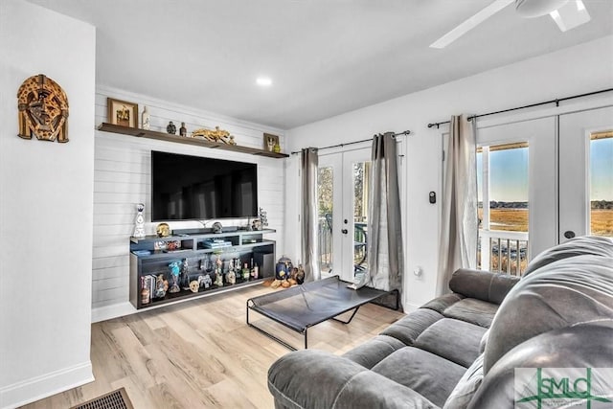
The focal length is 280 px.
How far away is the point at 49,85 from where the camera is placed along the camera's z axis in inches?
74.3

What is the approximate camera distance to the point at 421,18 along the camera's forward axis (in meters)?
1.98

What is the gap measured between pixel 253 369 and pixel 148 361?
0.86 metres

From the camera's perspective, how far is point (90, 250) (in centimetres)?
206

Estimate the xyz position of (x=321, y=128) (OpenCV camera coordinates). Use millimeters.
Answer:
(233, -1189, 4457)

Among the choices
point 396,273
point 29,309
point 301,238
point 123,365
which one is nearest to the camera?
point 29,309

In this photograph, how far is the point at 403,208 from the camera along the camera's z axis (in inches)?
135

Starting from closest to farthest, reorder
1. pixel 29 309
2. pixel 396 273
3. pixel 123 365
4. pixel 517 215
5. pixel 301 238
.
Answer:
pixel 29 309
pixel 123 365
pixel 517 215
pixel 396 273
pixel 301 238

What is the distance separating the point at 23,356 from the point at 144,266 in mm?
1645

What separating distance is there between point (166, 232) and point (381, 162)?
279 centimetres

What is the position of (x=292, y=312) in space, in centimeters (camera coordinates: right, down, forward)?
(-13, 102, 268)

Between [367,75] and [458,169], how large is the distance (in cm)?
132

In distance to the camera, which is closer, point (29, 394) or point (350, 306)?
point (29, 394)

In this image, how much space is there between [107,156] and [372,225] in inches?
127

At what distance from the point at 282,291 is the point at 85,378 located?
175 cm

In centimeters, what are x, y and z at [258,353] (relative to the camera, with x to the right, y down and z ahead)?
(-41, 127, 242)

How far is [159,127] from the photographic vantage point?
3.61 meters

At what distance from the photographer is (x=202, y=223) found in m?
3.93

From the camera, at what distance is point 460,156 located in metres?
2.84

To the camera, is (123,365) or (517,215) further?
(517,215)

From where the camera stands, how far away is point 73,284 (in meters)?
1.98

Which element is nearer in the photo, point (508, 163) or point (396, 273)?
point (508, 163)

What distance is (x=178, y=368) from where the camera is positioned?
2.19 m
